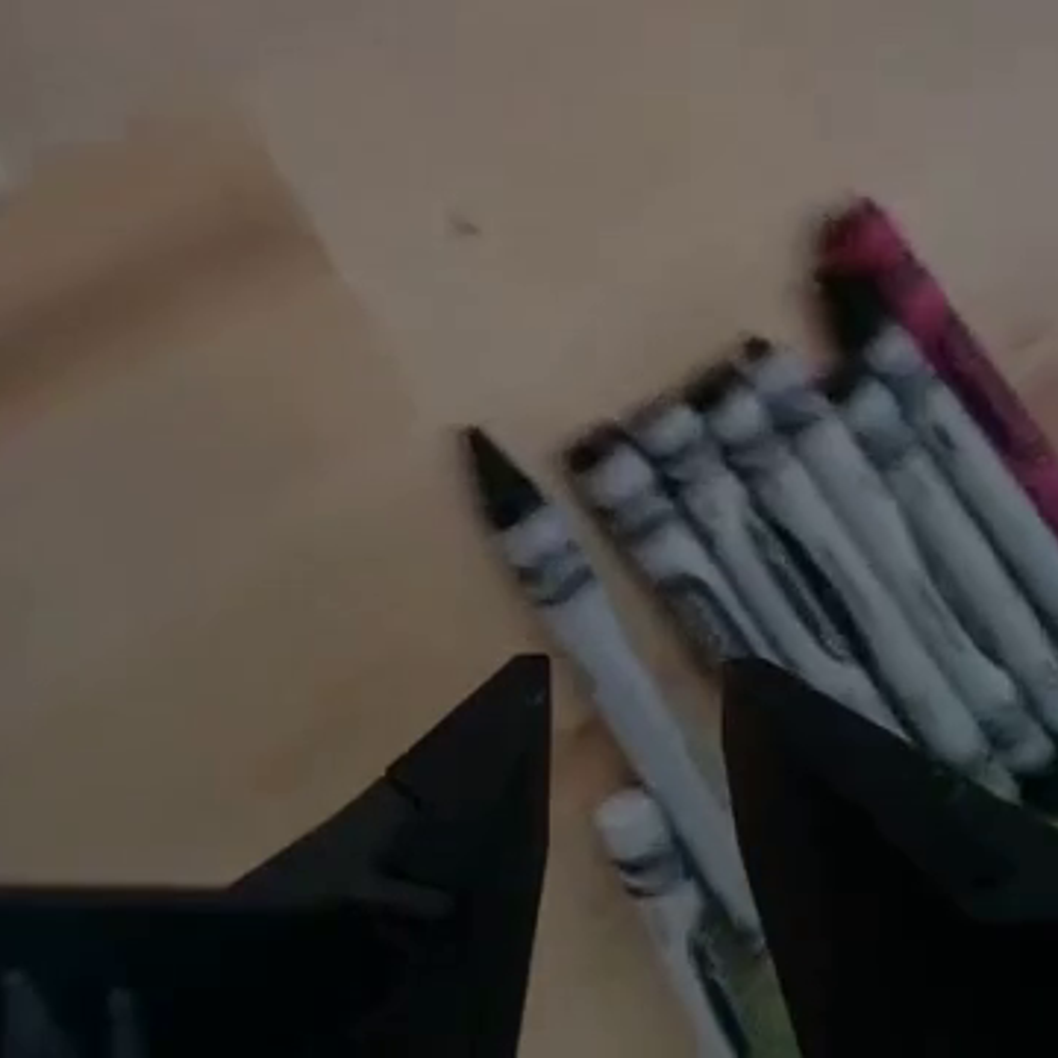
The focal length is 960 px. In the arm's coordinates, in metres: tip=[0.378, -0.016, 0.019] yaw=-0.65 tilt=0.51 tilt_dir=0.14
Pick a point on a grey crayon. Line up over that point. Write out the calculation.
Grey crayon: pixel (565, 574)
Spot straight below the gripper: (577, 680)
Error right in the image ≈ -0.003 m
Error up in the image ≈ 0.014 m
Image right, in the arm's axes = (cos(yaw), sin(yaw)) = (cos(-0.65), sin(-0.65)) = (0.796, -0.605)
Image up, in the arm's axes = (-sin(yaw), cos(yaw)) = (0.605, 0.796)
Move = error right × image right + error up × image up = -0.003 × (0.796, -0.605) + 0.014 × (0.605, 0.796) = (0.006, 0.013) m
New position = tip + move = (0.378, -0.016) + (0.006, 0.013) = (0.384, -0.003) m
Length of the move = √(0.006² + 0.013²) = 0.014 m
Lined up to begin with (within 0.02 m)? 0.014 < 0.02, so yes
